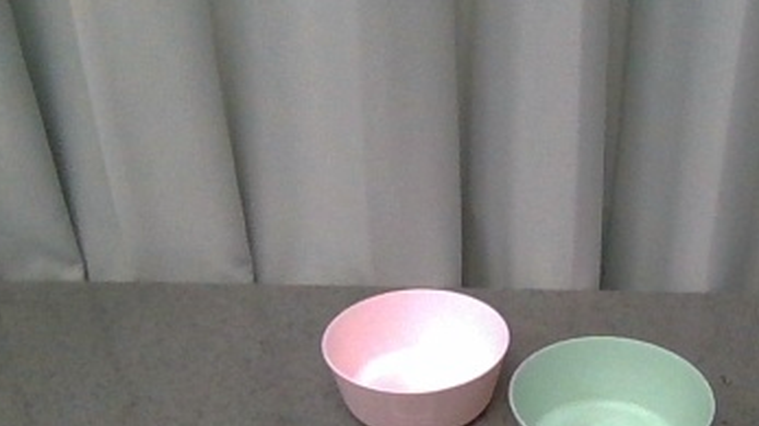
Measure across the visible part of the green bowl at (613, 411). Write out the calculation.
True span: about 11.4 cm
Opposite edges: (519, 421), (709, 421)
Apparent span = 709 - 519 = 190 px
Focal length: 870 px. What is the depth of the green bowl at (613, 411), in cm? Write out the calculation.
Distance = focal length * true span / apparent span = 870 * 11.4 / 190 = 52.2 cm
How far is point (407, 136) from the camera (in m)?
0.646
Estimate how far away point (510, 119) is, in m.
0.662
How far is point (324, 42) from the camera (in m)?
0.614
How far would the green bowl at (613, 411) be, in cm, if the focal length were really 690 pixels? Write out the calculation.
Distance = focal length * true span / apparent span = 690 * 11.4 / 190 = 41.4 cm
